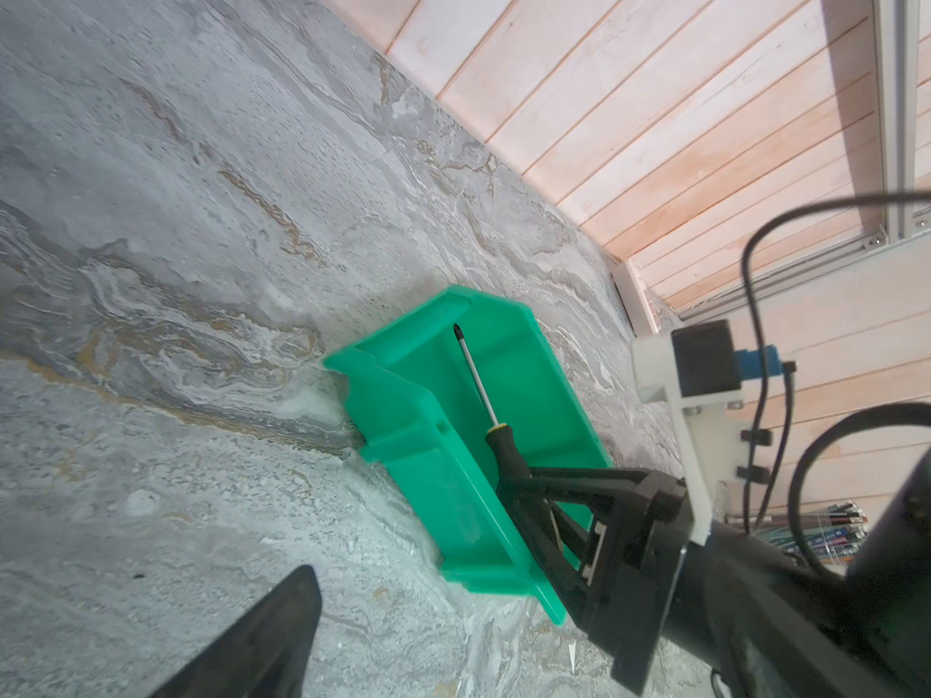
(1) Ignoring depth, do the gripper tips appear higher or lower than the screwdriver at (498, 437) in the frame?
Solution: Lower
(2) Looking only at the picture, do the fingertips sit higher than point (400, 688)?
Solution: Yes
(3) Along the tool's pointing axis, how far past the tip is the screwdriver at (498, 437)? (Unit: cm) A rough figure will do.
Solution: Roughly 12cm
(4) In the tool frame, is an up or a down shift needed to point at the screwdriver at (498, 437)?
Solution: Down
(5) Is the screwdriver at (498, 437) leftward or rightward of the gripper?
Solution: Left
